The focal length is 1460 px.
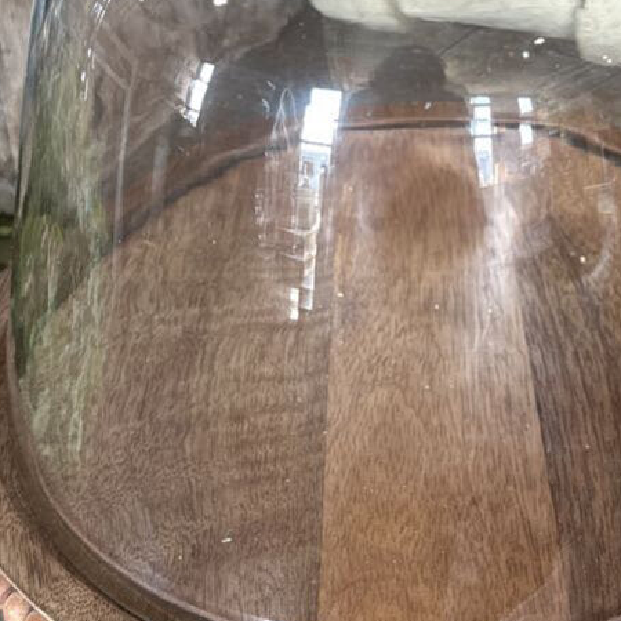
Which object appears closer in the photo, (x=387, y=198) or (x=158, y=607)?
(x=158, y=607)

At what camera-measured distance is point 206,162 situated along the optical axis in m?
0.70

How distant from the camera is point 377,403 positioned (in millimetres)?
730

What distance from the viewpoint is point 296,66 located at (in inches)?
25.5

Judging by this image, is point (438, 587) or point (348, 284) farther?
point (348, 284)

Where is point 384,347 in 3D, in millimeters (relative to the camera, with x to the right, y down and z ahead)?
(38, 19, 759)

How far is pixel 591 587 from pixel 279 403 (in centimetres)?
19

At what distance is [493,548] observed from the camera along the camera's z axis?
2.11 ft

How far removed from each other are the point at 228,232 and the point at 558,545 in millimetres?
235

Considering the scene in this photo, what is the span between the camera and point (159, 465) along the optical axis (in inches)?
26.8

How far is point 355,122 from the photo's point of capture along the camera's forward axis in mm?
736

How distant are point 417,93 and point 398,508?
20 centimetres

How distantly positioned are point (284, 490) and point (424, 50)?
0.72 ft

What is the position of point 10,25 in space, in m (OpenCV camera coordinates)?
(-0.20, -0.19, 1.00)

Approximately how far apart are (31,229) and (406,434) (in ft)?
0.67

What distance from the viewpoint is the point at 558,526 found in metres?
0.65

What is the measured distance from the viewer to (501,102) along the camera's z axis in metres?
0.66

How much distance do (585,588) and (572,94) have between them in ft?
0.75

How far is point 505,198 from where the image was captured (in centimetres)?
74

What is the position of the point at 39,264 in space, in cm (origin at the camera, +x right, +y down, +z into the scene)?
(-13, -2, 70)

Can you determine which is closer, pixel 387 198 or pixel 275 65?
pixel 275 65
